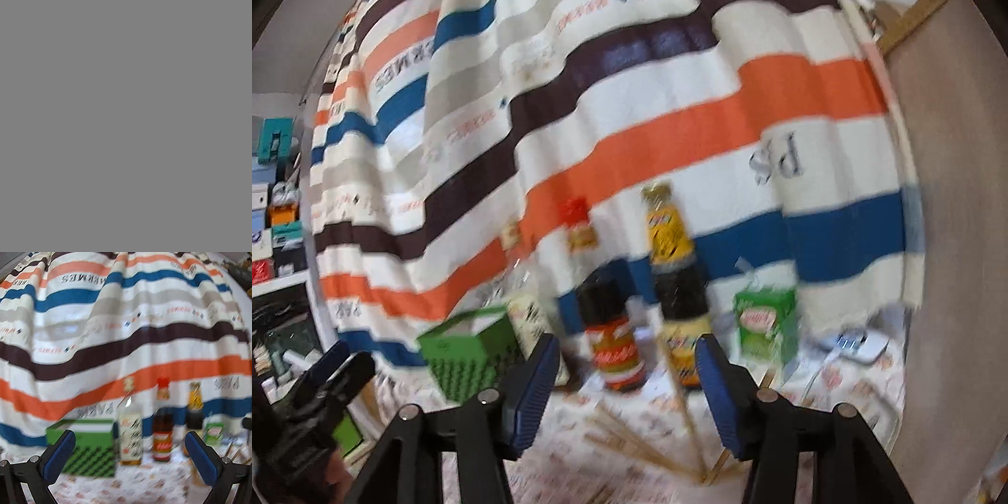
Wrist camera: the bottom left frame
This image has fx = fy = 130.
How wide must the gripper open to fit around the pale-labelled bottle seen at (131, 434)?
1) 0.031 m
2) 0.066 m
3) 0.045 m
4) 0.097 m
2)
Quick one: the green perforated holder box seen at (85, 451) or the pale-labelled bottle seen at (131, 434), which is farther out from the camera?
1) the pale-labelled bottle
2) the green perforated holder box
1)
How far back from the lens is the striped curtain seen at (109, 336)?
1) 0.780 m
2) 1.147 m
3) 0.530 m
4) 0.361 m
4)
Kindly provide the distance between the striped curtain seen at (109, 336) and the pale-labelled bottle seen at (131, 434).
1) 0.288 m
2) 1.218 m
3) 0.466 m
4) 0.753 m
1)
